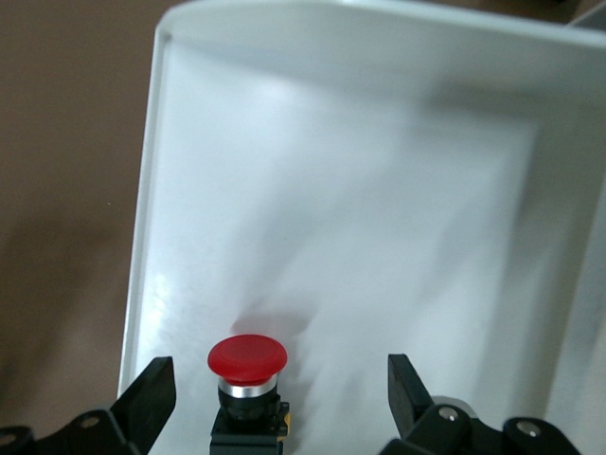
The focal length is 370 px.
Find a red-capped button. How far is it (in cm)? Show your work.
Pixel: (244, 359)
Opposite edges: (207, 360), (286, 360)
Apparent size = 286 - 207 = 79 px
Real size ~ 4.1 cm
Depth = focal length * real size / apparent size = 370 * 4.1 / 79 = 19.2 cm
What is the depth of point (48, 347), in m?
0.344
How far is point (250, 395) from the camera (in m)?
0.187
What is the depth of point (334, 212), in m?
0.202
